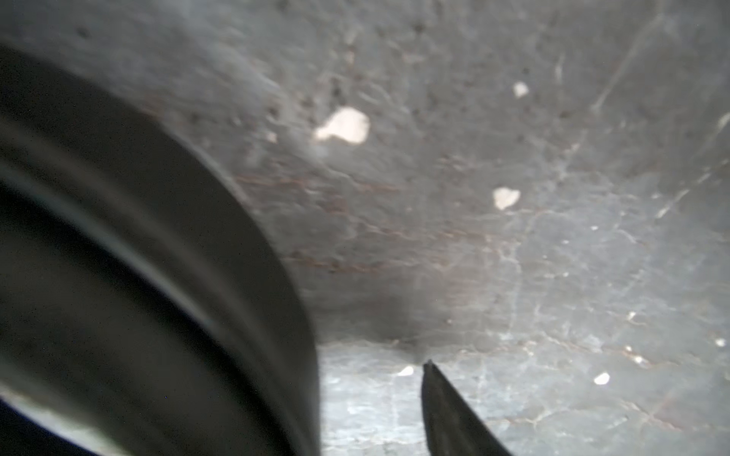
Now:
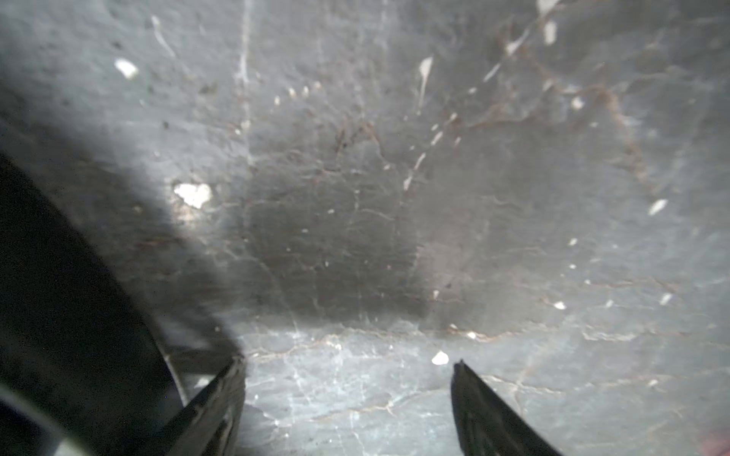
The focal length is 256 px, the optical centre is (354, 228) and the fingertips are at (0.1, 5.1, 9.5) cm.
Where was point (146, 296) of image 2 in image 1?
[415, 282]
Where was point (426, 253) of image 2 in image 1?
[644, 276]
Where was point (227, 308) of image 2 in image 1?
[469, 303]
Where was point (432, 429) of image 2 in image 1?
[558, 450]
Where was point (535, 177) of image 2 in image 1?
out of view
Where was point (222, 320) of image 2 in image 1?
[458, 314]
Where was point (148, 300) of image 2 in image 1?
[414, 285]
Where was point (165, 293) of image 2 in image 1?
[432, 282]
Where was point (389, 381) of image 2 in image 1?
[550, 394]
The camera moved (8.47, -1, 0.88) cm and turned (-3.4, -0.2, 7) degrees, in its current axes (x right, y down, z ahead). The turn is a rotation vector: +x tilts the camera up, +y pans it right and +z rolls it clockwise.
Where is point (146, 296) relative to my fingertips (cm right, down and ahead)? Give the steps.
Match in image 1: (415, 282)
Lens distortion: small
With the camera's turn undone = (415, 282) rotated by (3.4, 0.2, -7) degrees = (420, 259)
Parallax in x = 420 - 146 = 274 px
Pixels from centre = 420 - 354 = 66 px
Depth = (focal length · move right - pixels from centre · move ahead) / parallax = (256 · 8.47 - 66 · 0.88) / 274 = (2168.32 - 58.08) / 274 = 2110.24 / 274 = 7.7 cm
Right of the camera ≈ -6.3 cm
Down from the camera ≈ 1.9 cm
From the fingertips = (right, down, depth) - fingertips = (-6.3, 1.9, 7.7) - (0.1, 5.1, 9.5) = (-6.4, -3.2, -1.8) cm
If I closed now, would that point be between the fingertips? no
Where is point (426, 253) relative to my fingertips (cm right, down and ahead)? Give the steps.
Match in image 1: (644, 276)
Lens distortion: small
With the camera's turn undone = (644, 276) rotated by (3.4, 0.2, -7) degrees = (647, 225)
Parallax in x = 647 - 426 = 221 px
Pixels from centre = 647 - 354 = 293 px
Depth = (focal length · move right - pixels from centre · move ahead) / parallax = (256 · 8.47 - 293 · 0.88) / 221 = (2168.32 - 257.84) / 221 = 1910.48 / 221 = 8.6 cm
Right of the camera = (x - centre x) · depth / focal length = (426 - 354) · 8.6 / 256 = 2.4 cm
Down from the camera = (y - centre y) · depth / focal length = (253 - 228) · 8.6 / 256 = 0.8 cm
From the fingertips = (right, down, depth) - fingertips = (2.4, 0.8, 8.6) - (0.1, 5.1, 9.5) = (2.3, -4.3, -0.9) cm
If I closed now, would that point be between the fingertips? no
